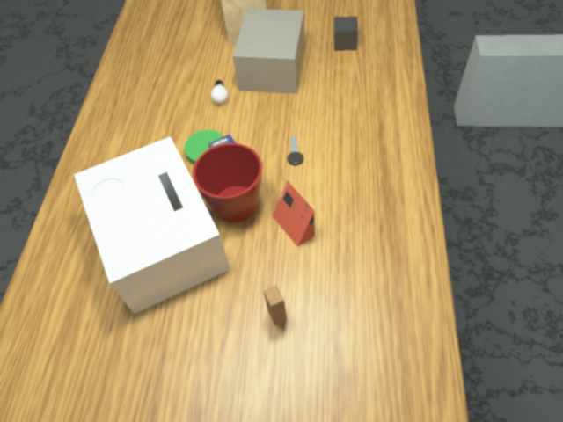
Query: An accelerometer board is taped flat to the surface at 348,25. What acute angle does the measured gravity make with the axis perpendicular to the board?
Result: Approximately 0°
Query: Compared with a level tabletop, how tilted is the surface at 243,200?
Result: Approximately 82°
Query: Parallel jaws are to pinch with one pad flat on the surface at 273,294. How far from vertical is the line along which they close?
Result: Approximately 0°
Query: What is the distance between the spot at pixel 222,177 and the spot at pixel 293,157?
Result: Approximately 101 mm
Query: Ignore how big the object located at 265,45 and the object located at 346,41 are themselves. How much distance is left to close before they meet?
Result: Approximately 45 mm
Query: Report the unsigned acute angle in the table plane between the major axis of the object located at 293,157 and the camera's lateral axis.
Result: Approximately 84°
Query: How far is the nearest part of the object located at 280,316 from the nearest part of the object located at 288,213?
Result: Approximately 76 mm
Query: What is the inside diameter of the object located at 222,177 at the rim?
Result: Approximately 73 mm
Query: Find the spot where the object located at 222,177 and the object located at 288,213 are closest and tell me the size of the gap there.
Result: Approximately 22 mm
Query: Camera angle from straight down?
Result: Approximately 34°
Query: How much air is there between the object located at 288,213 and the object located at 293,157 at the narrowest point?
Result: Approximately 64 mm
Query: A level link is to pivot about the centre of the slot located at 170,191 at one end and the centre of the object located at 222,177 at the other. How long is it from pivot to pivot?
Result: Approximately 68 mm
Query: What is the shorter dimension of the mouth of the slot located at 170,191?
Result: Approximately 11 mm
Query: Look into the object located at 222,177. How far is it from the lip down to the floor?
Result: Approximately 65 mm
